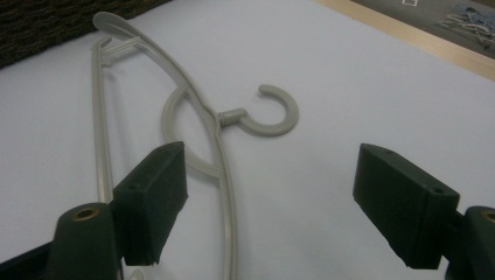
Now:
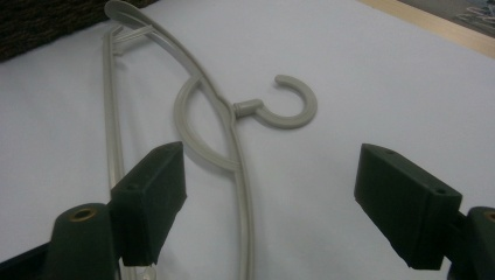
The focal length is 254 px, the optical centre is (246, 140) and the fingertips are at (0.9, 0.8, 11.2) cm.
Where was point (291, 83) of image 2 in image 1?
[274, 92]
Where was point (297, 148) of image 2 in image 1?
[279, 155]
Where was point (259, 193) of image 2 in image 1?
[243, 198]
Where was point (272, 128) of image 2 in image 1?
[256, 136]
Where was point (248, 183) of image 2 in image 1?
[232, 189]
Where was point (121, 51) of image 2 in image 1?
[110, 62]
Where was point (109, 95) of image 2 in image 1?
[97, 105]
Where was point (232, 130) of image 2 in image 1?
[217, 138]
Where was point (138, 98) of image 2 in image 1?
[126, 108]
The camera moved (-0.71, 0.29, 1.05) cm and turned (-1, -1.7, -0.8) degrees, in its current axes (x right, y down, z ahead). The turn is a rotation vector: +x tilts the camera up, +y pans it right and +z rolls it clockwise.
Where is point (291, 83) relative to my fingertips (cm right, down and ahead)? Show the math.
In image 1: (274, 92)
Lens distortion: small
Corrected for the turn = (274, 92) rotated by (1, 1.7, 0.8) degrees = (282, 88)
Disparity in x = 282 - 291 = -9 px, too small to triangulate
Depth ≈ 25.2 cm
Right of the camera = (x - centre x) × depth / focal length = (291 - 246) × 25.2 / 254 = 4.5 cm
Down from the camera = (y - centre y) × depth / focal length = (83 - 140) × 25.2 / 254 = -5.7 cm
Offset = (right, down, depth) - fingertips = (4.5, -5.7, 25.2) - (0.9, 0.8, 11.2) = (3.6, -6.5, 14.0) cm
Between the fingers? no
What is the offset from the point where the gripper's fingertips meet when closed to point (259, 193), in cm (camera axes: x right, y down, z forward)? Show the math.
In image 1: (243, 198)
Lens distortion: small
Corrected for the turn = (243, 198) rotated by (1, 1.7, 0.8) degrees = (250, 193)
Disparity in x = 250 - 259 = -9 px, too small to triangulate
Depth ≈ 19.2 cm
Right of the camera = (x - centre x) × depth / focal length = (259 - 246) × 19.2 / 254 = 1.0 cm
Down from the camera = (y - centre y) × depth / focal length = (193 - 140) × 19.2 / 254 = 4.0 cm
Offset = (right, down, depth) - fingertips = (1.0, 4.0, 19.2) - (0.9, 0.8, 11.2) = (0.1, 3.2, 8.0) cm
Between the fingers? no
